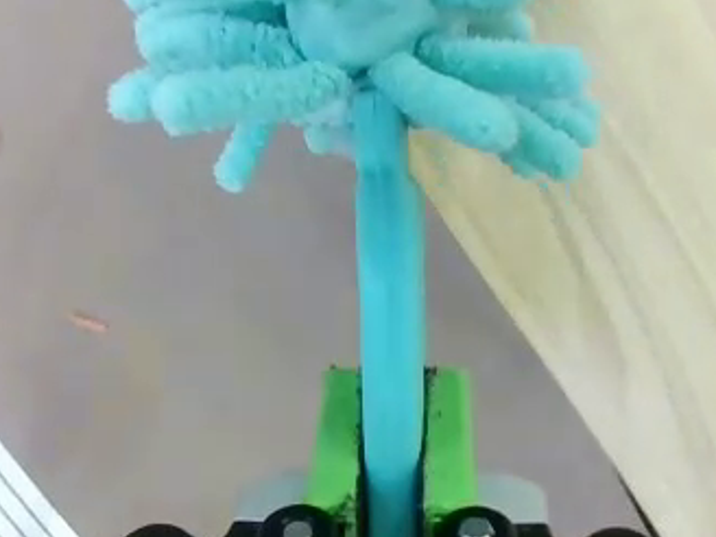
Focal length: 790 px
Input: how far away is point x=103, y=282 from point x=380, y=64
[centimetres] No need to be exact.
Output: 49 cm
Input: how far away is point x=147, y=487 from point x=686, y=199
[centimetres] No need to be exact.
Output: 51 cm
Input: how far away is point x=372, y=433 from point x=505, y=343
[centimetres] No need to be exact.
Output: 44 cm
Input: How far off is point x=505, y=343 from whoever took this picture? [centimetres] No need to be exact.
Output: 55 cm
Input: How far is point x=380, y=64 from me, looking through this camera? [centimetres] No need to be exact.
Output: 11 cm
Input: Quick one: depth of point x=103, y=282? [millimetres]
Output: 560 mm
